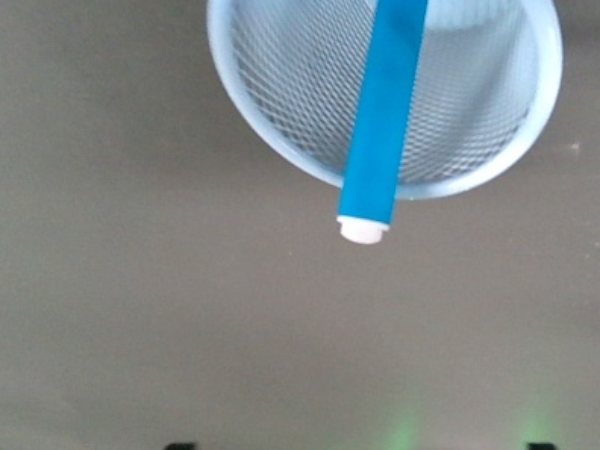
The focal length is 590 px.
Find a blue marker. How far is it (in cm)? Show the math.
Pixel: (373, 167)
Edges: (364, 76), (412, 84)
Apparent size = √((412 − 364)² + (84 − 76)²) = 49 px
Actual size ≈ 1.3 cm
Depth = focal length × actual size ÷ apparent size = 590 × 1.3 ÷ 49 = 15.7 cm
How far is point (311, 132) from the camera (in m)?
0.181
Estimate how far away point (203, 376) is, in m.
0.558
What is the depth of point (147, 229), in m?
0.390
